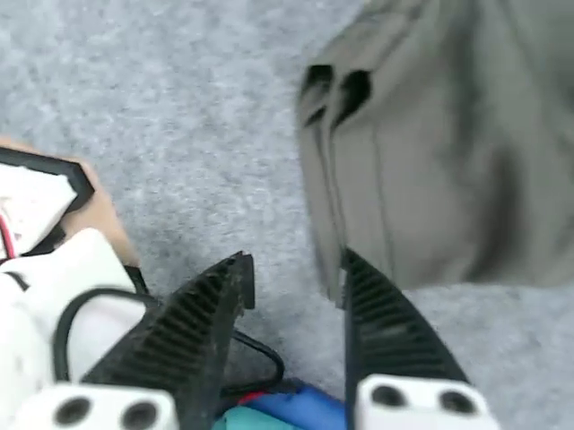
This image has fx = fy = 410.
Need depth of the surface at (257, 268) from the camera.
From where the picture was taken, the surface at (257, 268) is about 7.2 inches away.
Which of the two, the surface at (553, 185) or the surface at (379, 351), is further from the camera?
Checking the surface at (553, 185) against the surface at (379, 351), the farther from the camera turns out to be the surface at (553, 185).
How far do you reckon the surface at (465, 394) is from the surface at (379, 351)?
The distance from the surface at (465, 394) to the surface at (379, 351) is 0.7 inches.
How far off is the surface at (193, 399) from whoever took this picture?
In camera coordinates, the surface at (193, 399) has a depth of 3.1 inches.
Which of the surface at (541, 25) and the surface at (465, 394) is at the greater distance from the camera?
Seen from the camera, of the surface at (541, 25) and the surface at (465, 394) the further one is the surface at (541, 25).
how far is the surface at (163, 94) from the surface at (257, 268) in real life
The distance from the surface at (257, 268) to the surface at (163, 94) is 3.2 inches.
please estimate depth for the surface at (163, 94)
The surface at (163, 94) has a depth from the camera of 5.8 inches.
